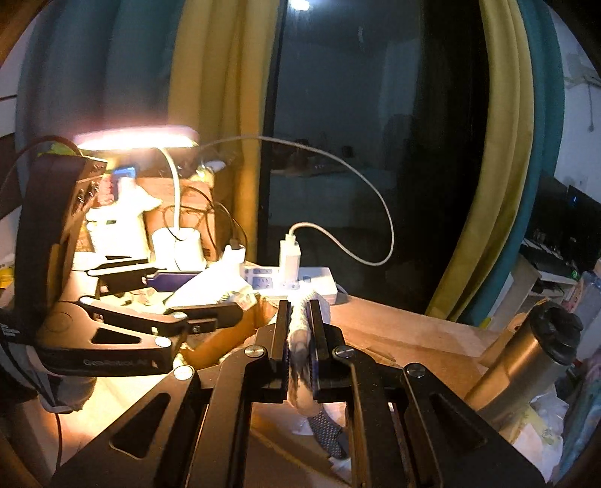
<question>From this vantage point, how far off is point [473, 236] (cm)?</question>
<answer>58.3 cm.</answer>
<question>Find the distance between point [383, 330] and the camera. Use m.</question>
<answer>0.322 m.</answer>
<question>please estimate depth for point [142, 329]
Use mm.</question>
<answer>102 mm.</answer>
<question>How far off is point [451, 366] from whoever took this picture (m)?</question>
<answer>0.250 m.</answer>
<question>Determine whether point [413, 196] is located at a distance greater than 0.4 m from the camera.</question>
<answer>Yep.</answer>
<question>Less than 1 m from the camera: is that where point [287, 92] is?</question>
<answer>Yep.</answer>
